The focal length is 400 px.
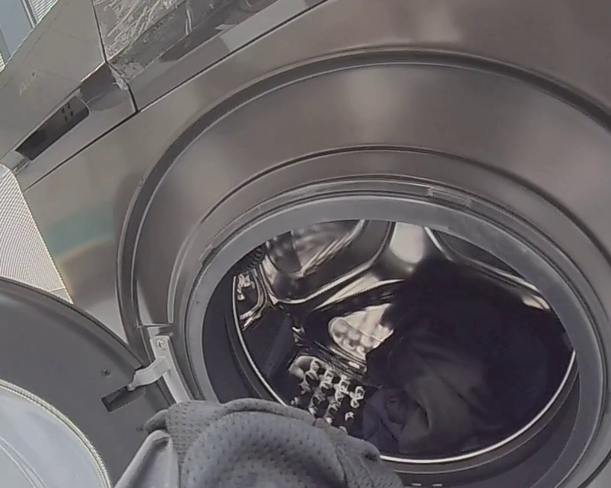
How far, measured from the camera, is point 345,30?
0.607 ft

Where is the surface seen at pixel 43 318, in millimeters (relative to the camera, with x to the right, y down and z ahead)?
(-211, 66, 275)

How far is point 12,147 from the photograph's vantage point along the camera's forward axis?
29.4cm

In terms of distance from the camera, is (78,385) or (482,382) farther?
(482,382)

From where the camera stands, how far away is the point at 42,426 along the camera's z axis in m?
0.27

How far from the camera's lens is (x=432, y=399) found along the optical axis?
1.237 feet

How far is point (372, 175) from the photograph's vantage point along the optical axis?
0.22 metres

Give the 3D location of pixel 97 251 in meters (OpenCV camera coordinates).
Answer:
(-0.186, 0.009, 0.322)

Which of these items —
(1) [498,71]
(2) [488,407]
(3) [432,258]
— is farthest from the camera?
(3) [432,258]

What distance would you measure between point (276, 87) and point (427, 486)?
0.37 metres

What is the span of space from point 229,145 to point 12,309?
0.731ft

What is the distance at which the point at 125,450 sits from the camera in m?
0.31

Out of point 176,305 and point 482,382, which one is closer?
point 176,305

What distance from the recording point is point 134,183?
0.899ft

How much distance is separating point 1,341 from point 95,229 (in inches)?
5.04

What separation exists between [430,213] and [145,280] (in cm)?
23.4

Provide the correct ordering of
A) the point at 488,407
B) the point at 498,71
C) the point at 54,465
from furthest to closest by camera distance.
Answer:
the point at 488,407, the point at 54,465, the point at 498,71

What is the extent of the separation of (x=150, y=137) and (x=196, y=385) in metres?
0.23

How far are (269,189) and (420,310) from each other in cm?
32.7

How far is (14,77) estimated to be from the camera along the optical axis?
0.27 metres

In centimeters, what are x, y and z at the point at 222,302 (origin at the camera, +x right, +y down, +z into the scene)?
(-7.0, 5.1, 33.6)

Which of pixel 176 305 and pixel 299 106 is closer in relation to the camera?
pixel 299 106

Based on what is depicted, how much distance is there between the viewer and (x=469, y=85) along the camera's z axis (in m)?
0.18
